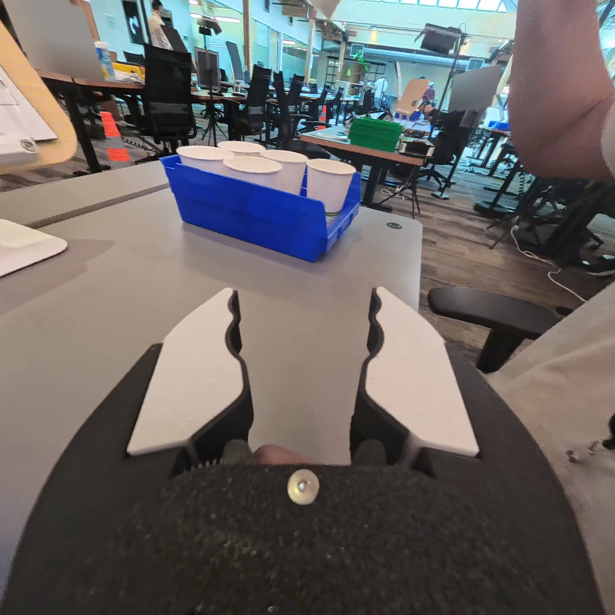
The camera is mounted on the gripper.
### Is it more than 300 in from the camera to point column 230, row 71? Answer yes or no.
No.

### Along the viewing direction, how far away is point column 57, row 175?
97.4 in.

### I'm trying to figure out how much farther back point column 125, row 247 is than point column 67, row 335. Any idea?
5.2 in.

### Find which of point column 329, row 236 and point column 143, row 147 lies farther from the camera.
Point column 143, row 147.

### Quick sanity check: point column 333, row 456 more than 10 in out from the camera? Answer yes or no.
No.

